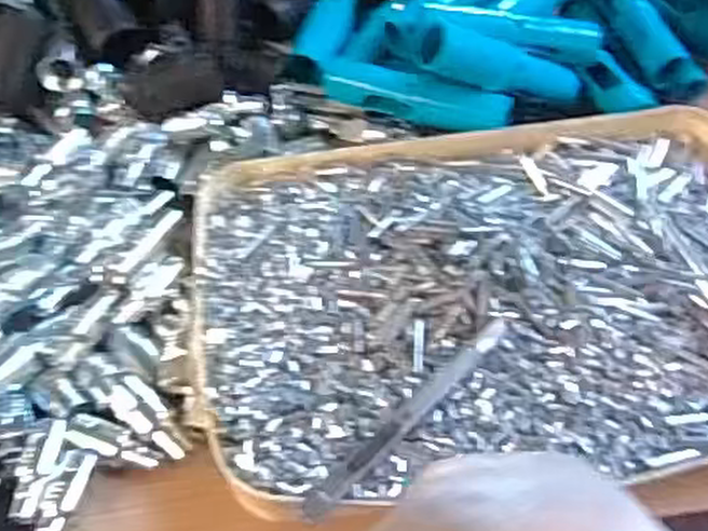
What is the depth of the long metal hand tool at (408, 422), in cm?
39.4
